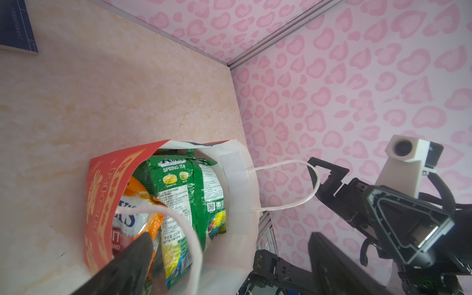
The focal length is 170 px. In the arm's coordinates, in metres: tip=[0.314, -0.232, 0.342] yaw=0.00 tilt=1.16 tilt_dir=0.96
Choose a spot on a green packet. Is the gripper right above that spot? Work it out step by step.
Green packet: pixel (182, 178)
Going straight down, the gripper lands at: (116, 232)
Gap right in the picture ≈ 0.057 m
Gap up in the picture ≈ 0.059 m
Picture right, in the arm's axes = (cos(yaw), sin(yaw)) = (cos(0.00), sin(0.00)) = (1.000, 0.000)
Picture up, in the arm's axes = (-sin(yaw), cos(yaw)) = (0.000, 1.000)
Move = gap right × picture right + gap up × picture up = 0.057 × (1.000, 0.000) + 0.059 × (0.000, 1.000) = (0.057, 0.059) m
New position = tip + move = (0.314, -0.232) + (0.057, 0.059) = (0.371, -0.173) m
Length of the move = √(0.057² + 0.059²) = 0.082 m
Lined up (within 0.02 m)? 0.082 ≥ 0.02, so no
